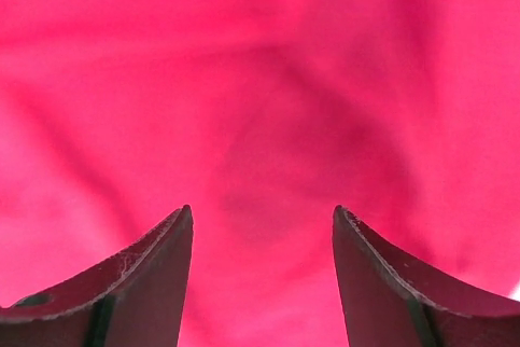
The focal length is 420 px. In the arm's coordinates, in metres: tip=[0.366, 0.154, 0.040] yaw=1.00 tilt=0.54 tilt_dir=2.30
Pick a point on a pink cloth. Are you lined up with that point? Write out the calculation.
Pink cloth: at (265, 65)
Going straight down, the gripper lands at: (252, 190)
Gap right in the image ≈ 0.006 m
Gap up in the image ≈ 0.050 m
Image right, in the arm's axes = (cos(yaw), sin(yaw)) = (cos(1.00), sin(1.00)) = (0.540, 0.841)
Image up, in the arm's axes = (-sin(yaw), cos(yaw)) = (-0.841, 0.540)
Move = gap right × image right + gap up × image up = 0.006 × (0.540, 0.841) + 0.050 × (-0.841, 0.540) = (-0.039, 0.032) m
New position = tip + move = (0.366, 0.154) + (-0.039, 0.032) = (0.327, 0.186) m
Distance to move = √((-0.039)² + 0.032²) = 0.050 m
Lined up (within 0.02 m)? 0.050 ≥ 0.02, so no
